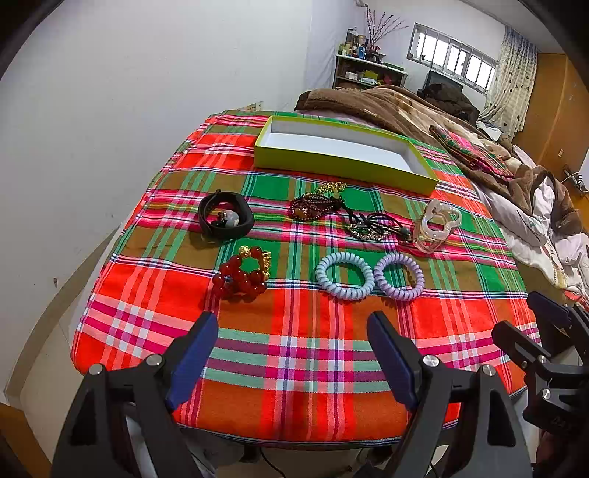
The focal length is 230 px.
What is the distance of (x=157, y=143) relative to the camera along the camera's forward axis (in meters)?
0.748

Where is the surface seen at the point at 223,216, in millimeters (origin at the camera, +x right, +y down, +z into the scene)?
(-67, -36, 216)

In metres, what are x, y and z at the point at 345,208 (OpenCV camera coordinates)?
(0.062, -0.050, 0.247)

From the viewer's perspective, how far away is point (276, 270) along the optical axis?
0.199m

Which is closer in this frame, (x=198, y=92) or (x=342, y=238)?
(x=342, y=238)

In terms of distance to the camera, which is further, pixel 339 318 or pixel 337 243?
pixel 337 243

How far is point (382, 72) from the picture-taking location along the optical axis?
164.7 centimetres

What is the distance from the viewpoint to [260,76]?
104.3cm

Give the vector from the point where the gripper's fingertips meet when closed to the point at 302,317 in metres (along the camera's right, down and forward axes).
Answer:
(0.010, 0.015, 0.042)

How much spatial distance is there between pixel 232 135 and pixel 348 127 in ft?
0.716

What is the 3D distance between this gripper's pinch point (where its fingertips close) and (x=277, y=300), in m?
0.050

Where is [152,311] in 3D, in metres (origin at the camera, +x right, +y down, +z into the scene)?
(-0.115, 0.049, 0.160)

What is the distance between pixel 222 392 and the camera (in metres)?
0.130

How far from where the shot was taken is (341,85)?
6.227 ft

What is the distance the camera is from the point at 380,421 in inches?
4.72

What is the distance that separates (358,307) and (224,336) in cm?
10.9

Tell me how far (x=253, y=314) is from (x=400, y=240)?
17.6cm

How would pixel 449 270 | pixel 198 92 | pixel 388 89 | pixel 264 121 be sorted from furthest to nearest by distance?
pixel 388 89 → pixel 198 92 → pixel 264 121 → pixel 449 270

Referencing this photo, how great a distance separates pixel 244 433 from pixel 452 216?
306 millimetres

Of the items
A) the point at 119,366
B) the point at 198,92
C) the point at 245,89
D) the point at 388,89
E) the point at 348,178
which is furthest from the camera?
the point at 388,89

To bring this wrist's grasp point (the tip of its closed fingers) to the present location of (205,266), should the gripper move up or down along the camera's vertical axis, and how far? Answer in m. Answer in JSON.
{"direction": "up", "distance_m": 0.023}

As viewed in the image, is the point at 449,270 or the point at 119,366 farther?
the point at 449,270

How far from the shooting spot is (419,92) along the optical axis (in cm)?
156.2

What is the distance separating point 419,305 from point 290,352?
127 millimetres

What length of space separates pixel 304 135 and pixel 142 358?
0.418m

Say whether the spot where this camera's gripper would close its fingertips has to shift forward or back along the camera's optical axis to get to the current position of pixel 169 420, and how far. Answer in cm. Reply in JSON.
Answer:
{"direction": "back", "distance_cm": 8.7}

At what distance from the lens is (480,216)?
29.1 cm
